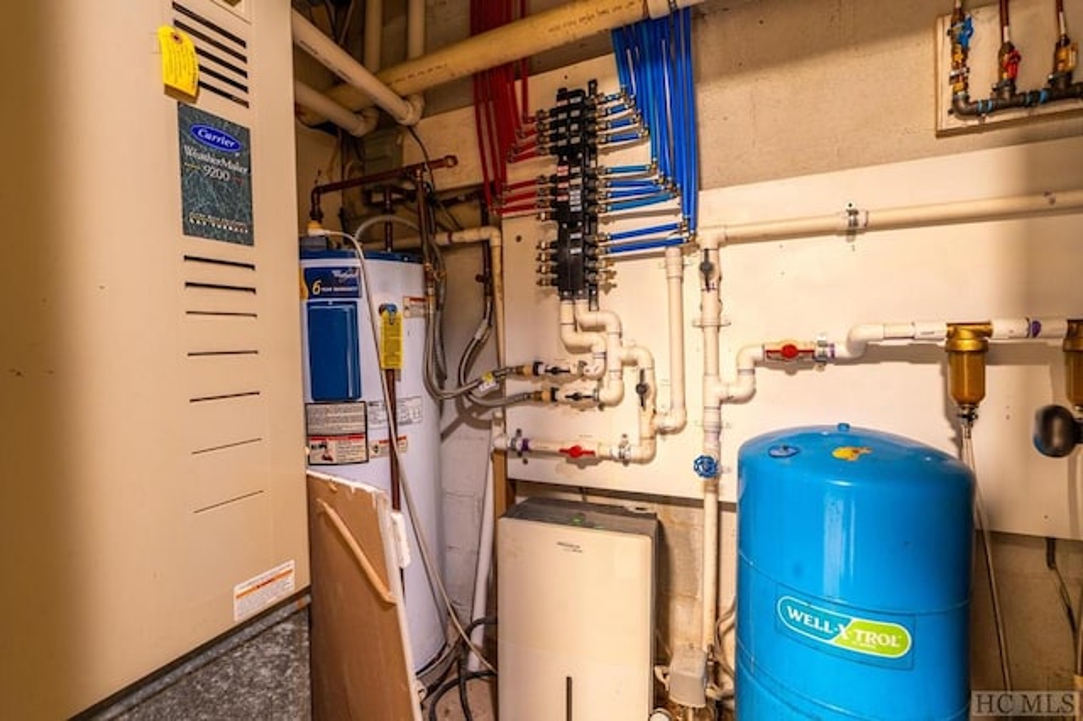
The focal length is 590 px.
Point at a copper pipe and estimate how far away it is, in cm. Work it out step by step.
Location: (374, 180)
Edges: (310, 200), (457, 158)
Span in pixels = sqrt((457 - 310)^2 + (200 - 158)^2) = 153 px
Actual span ≈ 48.2 cm
Distance = focal length * actual span / span in pixels = 590 * 48.2 / 153 = 185.9 cm
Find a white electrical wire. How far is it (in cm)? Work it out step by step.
Location: (403, 478)
Edges: (346, 234), (491, 671)
Span in pixels = sqrt((491 - 346)^2 + (671 - 234)^2) = 460 px
Actual span ≈ 145.9 cm
Distance = focal length * actual span / span in pixels = 590 * 145.9 / 460 = 187.1 cm
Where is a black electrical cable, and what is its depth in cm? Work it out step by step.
Location: (1061, 588)
Edges: (1046, 539), (1073, 645)
Span in pixels = sqrt((1073 - 1046)^2 + (645 - 539)^2) = 109 px
Actual span ≈ 24.8 cm
Distance = focal length * actual span / span in pixels = 590 * 24.8 / 109 = 134.2 cm
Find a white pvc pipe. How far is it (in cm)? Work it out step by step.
Location: (709, 434)
Edges: (709, 650), (713, 234)
Span in pixels = sqrt((713 - 709)^2 + (650 - 234)^2) = 416 px
Actual span ≈ 110.2 cm
Distance = focal length * actual span / span in pixels = 590 * 110.2 / 416 = 156.3 cm
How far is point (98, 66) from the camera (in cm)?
83.4
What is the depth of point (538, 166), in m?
1.781
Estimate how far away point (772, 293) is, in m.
1.523
